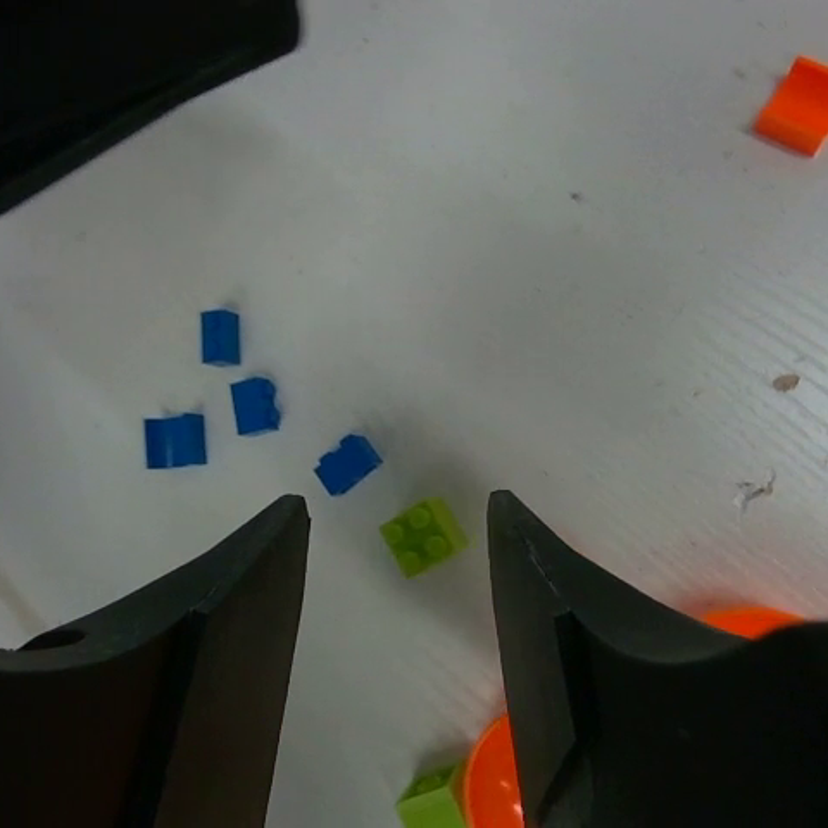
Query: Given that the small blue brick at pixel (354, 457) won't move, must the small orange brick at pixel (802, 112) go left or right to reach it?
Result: Left
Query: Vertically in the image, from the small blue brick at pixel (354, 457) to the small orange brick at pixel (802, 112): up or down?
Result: Up
